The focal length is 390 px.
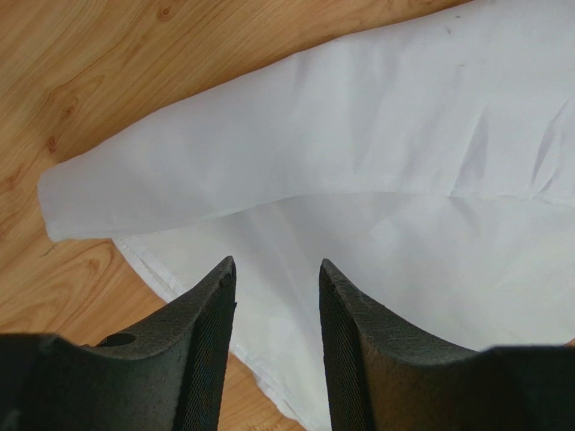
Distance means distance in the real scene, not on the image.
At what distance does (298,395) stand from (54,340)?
319 millimetres

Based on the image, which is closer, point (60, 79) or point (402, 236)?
point (60, 79)

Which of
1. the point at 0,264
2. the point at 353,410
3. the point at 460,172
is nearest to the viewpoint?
the point at 353,410

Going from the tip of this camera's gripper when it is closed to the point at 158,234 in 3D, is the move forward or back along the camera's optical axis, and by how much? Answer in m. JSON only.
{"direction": "forward", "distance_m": 0.100}

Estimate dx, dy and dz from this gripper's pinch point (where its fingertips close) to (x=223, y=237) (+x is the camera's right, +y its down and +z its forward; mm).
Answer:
(-38, -5, 110)

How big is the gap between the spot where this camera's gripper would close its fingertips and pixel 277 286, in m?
0.135

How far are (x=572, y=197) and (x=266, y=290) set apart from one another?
0.830 feet

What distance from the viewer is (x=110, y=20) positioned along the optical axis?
20.3 cm

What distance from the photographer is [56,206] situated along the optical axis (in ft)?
0.613

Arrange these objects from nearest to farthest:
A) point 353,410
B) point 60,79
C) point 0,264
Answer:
point 353,410 < point 60,79 < point 0,264

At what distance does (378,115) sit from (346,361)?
0.197m

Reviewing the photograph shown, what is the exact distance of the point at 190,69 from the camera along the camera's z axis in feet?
0.722

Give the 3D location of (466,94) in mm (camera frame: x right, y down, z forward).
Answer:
(119, -81, 261)

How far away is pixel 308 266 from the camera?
0.280 meters

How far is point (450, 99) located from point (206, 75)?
0.521 feet

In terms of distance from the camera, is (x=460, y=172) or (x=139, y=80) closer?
(x=139, y=80)

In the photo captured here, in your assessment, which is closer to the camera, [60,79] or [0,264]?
[60,79]

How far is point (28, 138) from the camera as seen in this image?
213 mm

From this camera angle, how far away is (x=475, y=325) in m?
0.336

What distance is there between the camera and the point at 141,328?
8.2cm

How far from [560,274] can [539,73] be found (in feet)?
0.574

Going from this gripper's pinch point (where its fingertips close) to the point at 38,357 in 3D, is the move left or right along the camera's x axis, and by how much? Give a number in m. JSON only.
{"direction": "left", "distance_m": 0.017}

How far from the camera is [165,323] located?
0.277ft

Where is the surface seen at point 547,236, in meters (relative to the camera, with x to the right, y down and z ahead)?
(0.212, 0.017, 0.319)

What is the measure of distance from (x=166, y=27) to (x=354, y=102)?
11.8cm

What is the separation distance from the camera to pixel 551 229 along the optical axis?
1.042 feet

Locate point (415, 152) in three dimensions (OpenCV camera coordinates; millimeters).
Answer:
(88, -43, 268)
